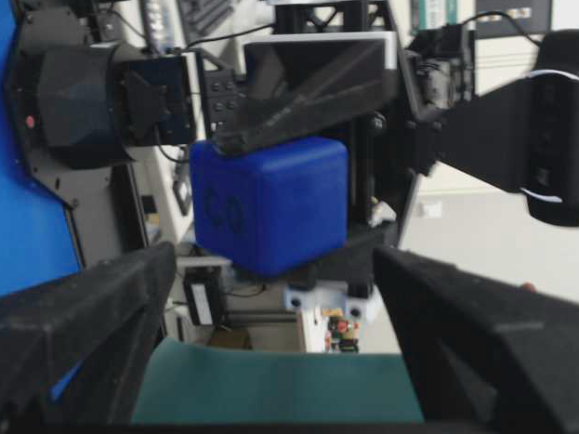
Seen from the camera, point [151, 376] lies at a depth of 0.811 meters.
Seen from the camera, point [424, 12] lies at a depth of 2.634 meters.
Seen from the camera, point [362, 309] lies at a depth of 0.263 meters.
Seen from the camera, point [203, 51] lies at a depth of 0.614 meters.
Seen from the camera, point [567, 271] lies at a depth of 2.813 meters.
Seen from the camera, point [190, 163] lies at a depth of 0.197 meters.
